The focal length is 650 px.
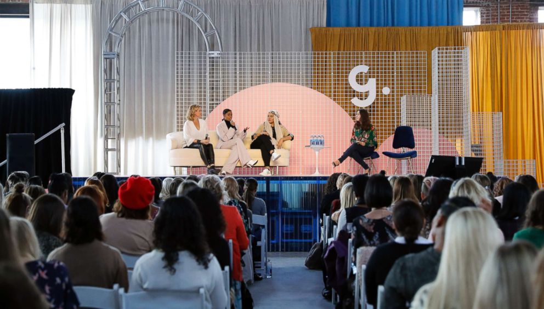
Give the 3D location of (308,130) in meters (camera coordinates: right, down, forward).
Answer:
(0.65, -0.43, 11.73)

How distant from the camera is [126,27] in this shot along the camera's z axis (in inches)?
452

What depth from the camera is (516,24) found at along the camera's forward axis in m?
12.2

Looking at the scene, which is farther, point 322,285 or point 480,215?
point 322,285

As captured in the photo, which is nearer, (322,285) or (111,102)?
(322,285)

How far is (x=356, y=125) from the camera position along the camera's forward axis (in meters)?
10.4

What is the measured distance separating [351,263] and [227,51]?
9200 millimetres

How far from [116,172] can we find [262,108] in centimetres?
290

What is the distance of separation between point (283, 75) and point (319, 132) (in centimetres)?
135

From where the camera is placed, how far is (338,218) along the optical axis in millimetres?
5035

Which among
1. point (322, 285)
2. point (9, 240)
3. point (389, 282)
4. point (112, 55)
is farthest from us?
point (112, 55)

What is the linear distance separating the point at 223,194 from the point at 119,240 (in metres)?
1.08

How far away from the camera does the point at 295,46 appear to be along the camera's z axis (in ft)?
41.7

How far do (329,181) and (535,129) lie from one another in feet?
22.8

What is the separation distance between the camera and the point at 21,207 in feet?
11.7

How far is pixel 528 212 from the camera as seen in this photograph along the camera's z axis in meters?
3.13

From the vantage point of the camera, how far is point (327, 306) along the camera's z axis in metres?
5.19

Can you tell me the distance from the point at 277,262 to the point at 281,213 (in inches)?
41.6

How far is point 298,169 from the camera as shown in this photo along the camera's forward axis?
39.0 feet

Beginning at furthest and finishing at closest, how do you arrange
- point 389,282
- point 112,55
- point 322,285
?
point 112,55 → point 322,285 → point 389,282

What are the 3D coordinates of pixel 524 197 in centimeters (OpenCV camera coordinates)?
(154, 26, 399)

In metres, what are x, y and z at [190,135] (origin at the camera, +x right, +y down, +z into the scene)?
(-1.31, -0.31, 10.54)

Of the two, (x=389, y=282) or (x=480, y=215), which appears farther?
(x=389, y=282)
